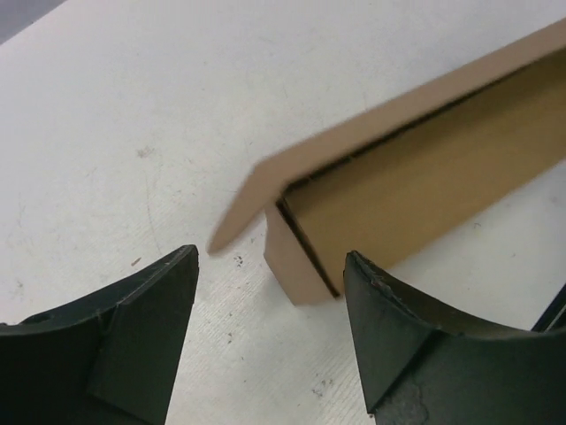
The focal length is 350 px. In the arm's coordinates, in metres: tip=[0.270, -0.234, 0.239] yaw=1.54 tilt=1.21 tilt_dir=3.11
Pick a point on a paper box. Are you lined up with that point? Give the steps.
Paper box: pixel (424, 177)
Where the gripper would land if lowered vertically: (278, 301)
Gap right in the image ~ 0.089 m
Gap up in the image ~ 0.057 m
Image right, in the arm's axes = (cos(yaw), sin(yaw)) = (cos(1.54), sin(1.54)) = (0.031, 1.000)
Image up, in the arm's axes = (-sin(yaw), cos(yaw)) = (-1.000, 0.031)
Move = gap right * image right + gap up * image up = 0.089 * (0.031, 1.000) + 0.057 * (-1.000, 0.031) = (-0.054, 0.091) m
Target = tip + move = (0.270, -0.234) + (-0.054, 0.091) = (0.216, -0.143) m
Length of the move = sqrt((-0.054)**2 + 0.091**2) = 0.106 m
Lined up (within 0.02 m)? 0.106 >= 0.02, so no
